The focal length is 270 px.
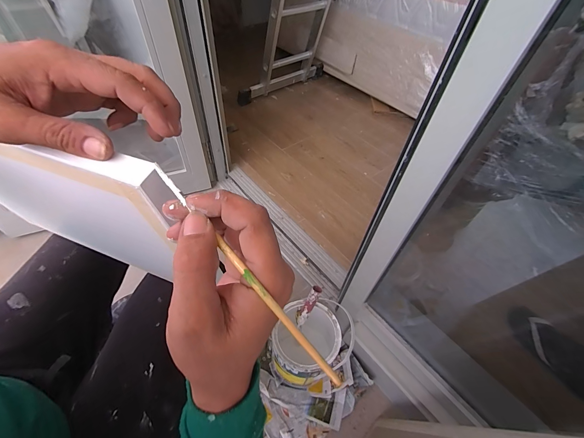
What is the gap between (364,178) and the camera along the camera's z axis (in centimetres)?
128.7

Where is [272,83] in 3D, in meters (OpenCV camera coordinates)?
(-0.119, -0.823, 1.674)

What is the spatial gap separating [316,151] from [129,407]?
4.098 feet

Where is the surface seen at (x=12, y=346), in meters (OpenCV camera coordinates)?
(-0.414, 0.188, 0.407)

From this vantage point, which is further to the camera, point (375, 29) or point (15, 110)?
point (375, 29)

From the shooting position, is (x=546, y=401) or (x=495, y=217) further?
(x=495, y=217)

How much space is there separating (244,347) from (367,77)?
5.935ft

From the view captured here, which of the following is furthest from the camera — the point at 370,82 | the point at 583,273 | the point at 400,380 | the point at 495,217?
the point at 370,82

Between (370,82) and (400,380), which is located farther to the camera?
(370,82)

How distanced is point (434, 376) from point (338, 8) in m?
1.87

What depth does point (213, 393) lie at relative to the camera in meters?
0.17

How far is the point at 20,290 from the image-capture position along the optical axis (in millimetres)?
424

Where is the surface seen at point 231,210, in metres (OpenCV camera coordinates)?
(-0.036, -0.005, 0.163)

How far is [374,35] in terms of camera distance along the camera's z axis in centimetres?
151.7

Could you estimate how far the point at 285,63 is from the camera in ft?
5.25

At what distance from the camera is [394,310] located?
919 millimetres

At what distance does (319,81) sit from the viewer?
73.72 inches

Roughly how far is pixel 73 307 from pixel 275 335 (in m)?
0.40

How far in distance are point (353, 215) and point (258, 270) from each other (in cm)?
102.5

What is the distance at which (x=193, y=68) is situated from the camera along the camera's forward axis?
0.89m

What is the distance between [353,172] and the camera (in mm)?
1309

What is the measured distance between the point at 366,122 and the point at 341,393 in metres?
1.37

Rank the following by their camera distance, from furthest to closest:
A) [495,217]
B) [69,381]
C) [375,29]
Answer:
[375,29], [495,217], [69,381]
